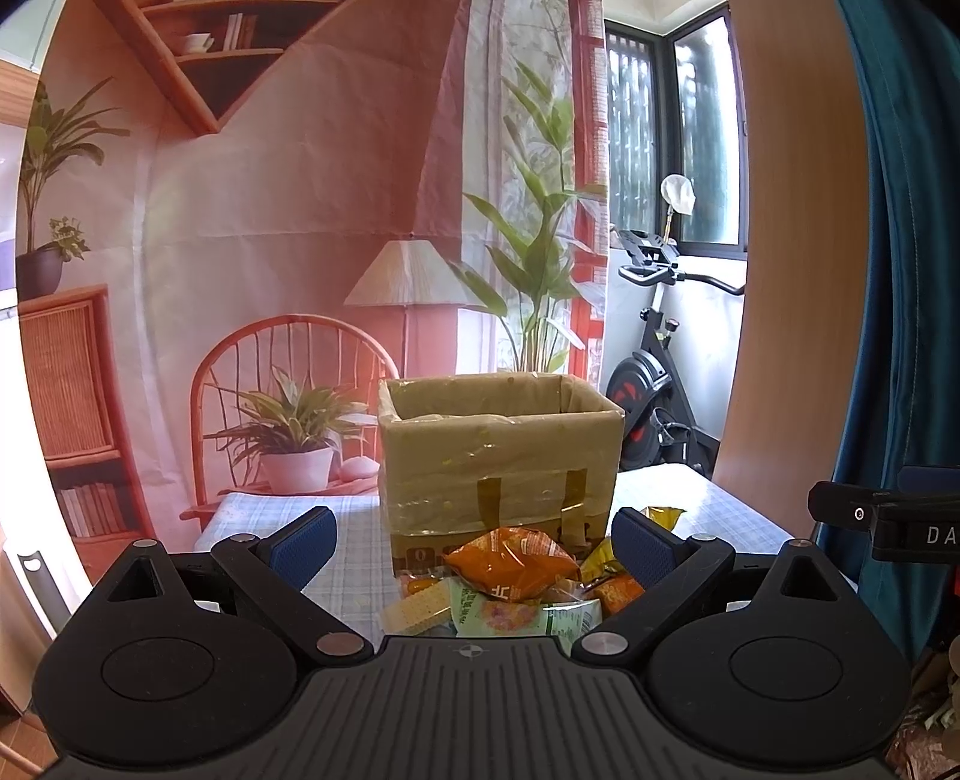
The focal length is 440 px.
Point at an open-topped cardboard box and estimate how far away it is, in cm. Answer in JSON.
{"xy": [501, 462], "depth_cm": 50.0}
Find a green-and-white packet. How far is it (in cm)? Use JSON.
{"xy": [522, 615], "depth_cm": 36.3}
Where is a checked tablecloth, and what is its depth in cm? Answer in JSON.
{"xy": [354, 540], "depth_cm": 61.2}
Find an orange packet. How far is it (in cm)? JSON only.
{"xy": [510, 570], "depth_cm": 37.9}
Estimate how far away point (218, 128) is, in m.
0.548
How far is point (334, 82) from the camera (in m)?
0.608
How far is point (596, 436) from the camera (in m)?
0.520
